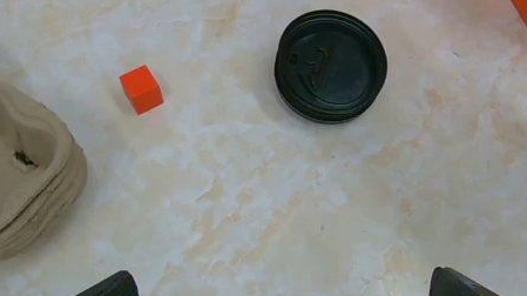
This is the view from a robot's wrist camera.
**Question:** what's the forward distance to the lid from the fingertips along the gripper's axis
A: 16.1 cm B: 30.1 cm
**Answer:** B: 30.1 cm

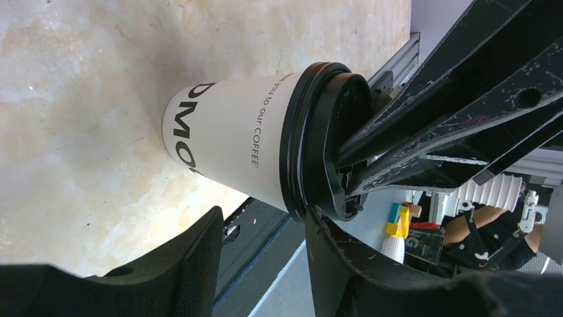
**Question:** what's the forward distance to the takeout coffee cup at (255, 130) from the fingertips along the gripper's axis
A: 2.0 cm B: 3.4 cm
**Answer:** B: 3.4 cm

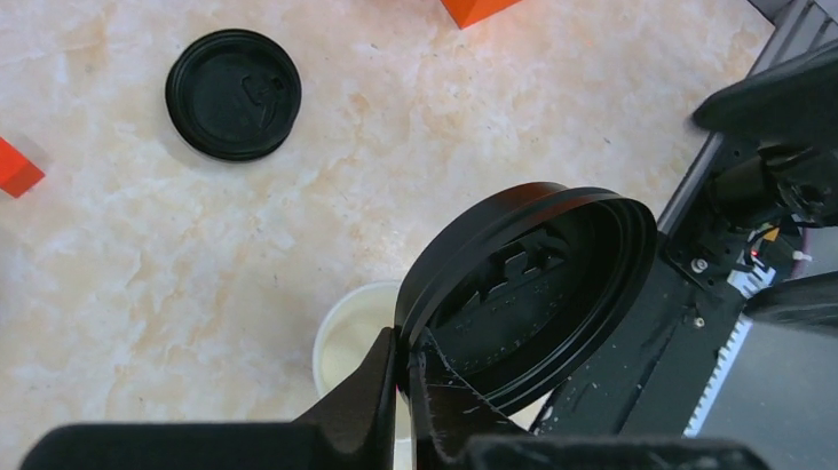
**Question:** what's the forward distance to the lid at (232, 79) from the fingertips along the gripper's axis
A: 14.5 cm B: 26.6 cm
**Answer:** B: 26.6 cm

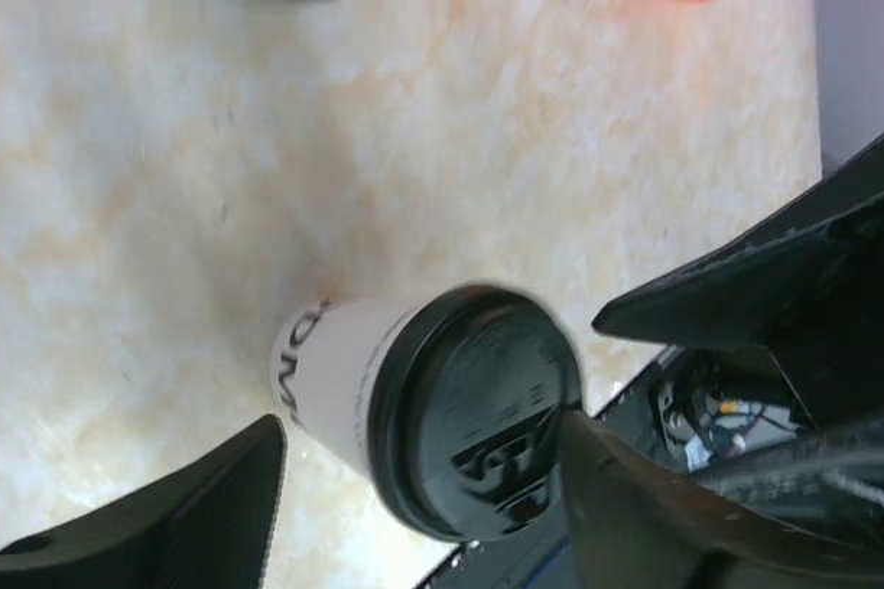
**Question:** what's the forward distance to the round black lid from the fingertips along the gripper's axis
A: 5.9 cm B: 3.3 cm
**Answer:** B: 3.3 cm

